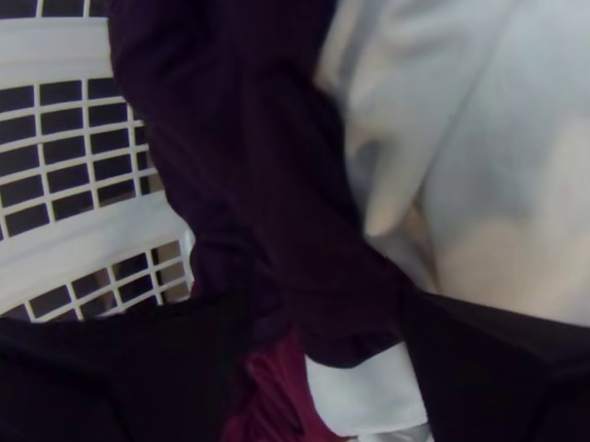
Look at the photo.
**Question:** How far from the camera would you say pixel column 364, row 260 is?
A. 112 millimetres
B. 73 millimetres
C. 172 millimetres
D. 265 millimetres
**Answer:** A. 112 millimetres

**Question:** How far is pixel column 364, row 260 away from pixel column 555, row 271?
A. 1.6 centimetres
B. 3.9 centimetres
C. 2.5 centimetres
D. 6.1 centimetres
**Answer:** D. 6.1 centimetres

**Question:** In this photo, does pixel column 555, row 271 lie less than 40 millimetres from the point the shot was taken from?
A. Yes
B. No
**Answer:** B. No

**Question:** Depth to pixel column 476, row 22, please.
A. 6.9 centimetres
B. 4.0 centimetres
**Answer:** A. 6.9 centimetres

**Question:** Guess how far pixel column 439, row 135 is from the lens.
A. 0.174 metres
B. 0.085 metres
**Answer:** B. 0.085 metres

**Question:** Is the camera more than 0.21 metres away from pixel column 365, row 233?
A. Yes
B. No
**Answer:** B. No

